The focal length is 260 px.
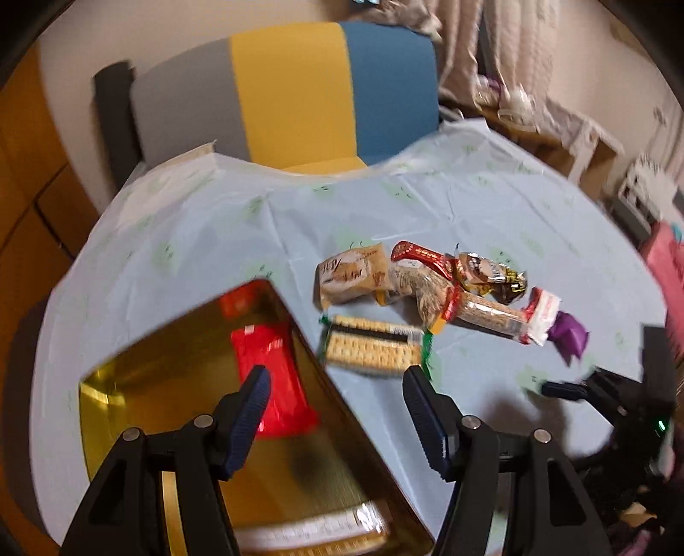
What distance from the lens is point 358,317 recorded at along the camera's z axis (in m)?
0.272

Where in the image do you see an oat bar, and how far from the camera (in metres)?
[487,316], 0.243 metres

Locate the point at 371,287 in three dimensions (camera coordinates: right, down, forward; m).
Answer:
(0.035, -0.011, 0.258)

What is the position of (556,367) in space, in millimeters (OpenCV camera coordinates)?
(268, 83, 227)

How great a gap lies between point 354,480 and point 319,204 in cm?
35.8

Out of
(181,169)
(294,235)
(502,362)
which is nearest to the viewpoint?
(502,362)

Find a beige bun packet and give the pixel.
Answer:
(350, 278)

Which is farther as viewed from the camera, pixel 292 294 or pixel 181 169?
pixel 181 169

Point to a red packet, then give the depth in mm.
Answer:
(278, 355), 236 mm

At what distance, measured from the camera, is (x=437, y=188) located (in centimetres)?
41.6

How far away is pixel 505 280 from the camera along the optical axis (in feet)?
0.874

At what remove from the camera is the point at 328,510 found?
170mm

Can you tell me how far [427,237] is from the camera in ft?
1.126

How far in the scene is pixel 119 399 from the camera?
0.728 ft

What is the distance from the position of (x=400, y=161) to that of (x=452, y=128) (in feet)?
0.844

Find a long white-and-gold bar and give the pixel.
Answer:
(308, 530)

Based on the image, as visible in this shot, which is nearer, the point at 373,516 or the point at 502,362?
the point at 373,516

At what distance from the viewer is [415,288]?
0.837ft

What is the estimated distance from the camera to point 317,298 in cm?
28.6

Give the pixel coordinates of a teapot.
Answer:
(517, 102)

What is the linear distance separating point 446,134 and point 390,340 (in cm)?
86.1

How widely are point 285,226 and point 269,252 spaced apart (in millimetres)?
52

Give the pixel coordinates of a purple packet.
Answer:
(566, 333)
